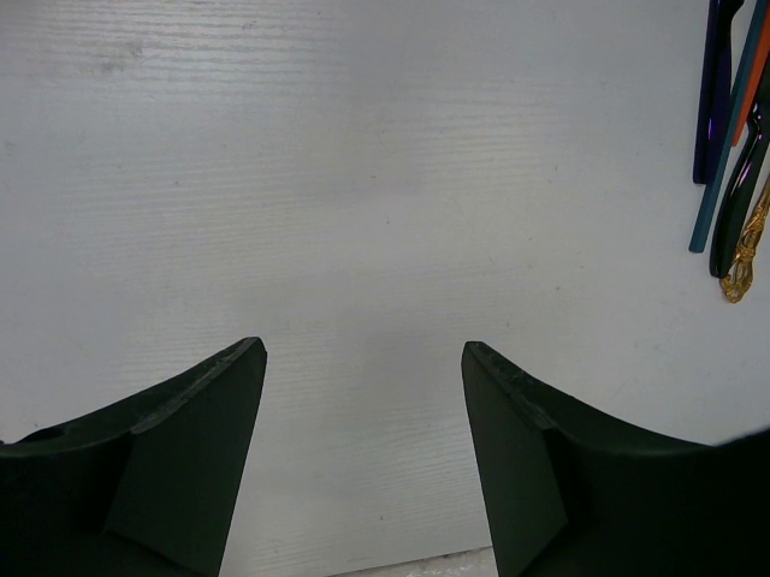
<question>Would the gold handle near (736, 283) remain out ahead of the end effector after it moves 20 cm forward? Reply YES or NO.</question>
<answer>NO</answer>
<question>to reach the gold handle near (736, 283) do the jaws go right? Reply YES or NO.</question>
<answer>YES</answer>
